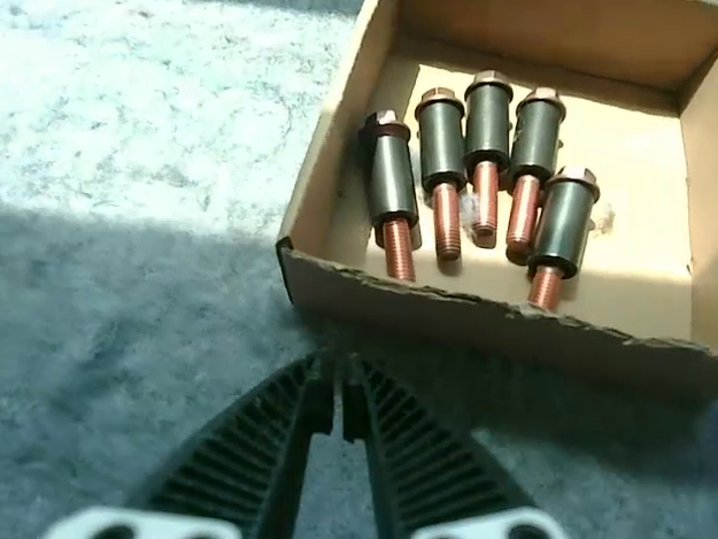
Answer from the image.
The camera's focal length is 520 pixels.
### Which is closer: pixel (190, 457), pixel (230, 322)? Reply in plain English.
Of the two, pixel (190, 457) and pixel (230, 322), the one nearest the camera is pixel (190, 457).

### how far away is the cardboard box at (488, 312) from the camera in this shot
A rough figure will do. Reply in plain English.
The camera sees the cardboard box at (488, 312) at a depth of 14 centimeters.

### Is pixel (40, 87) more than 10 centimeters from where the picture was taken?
Yes.

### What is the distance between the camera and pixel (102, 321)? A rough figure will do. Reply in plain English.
From the viewpoint of this photo, pixel (102, 321) is 18 centimeters away.

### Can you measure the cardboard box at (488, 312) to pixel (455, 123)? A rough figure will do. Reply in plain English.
A straight line from the cardboard box at (488, 312) to pixel (455, 123) would be 9 centimeters long.

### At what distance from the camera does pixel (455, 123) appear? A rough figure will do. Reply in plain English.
The camera sees pixel (455, 123) at a depth of 21 centimeters.

